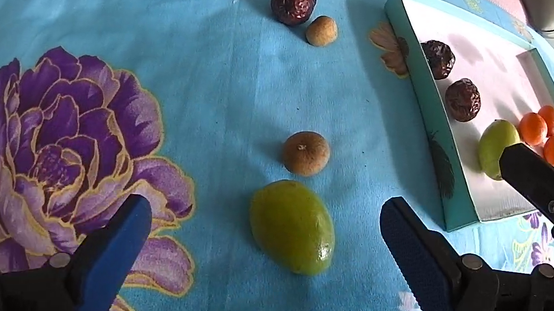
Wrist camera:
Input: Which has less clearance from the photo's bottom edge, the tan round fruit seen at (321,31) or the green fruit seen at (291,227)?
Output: the green fruit
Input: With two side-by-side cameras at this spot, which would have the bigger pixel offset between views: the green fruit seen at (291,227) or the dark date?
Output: the green fruit
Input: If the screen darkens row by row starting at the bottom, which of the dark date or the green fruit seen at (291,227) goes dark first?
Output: the green fruit
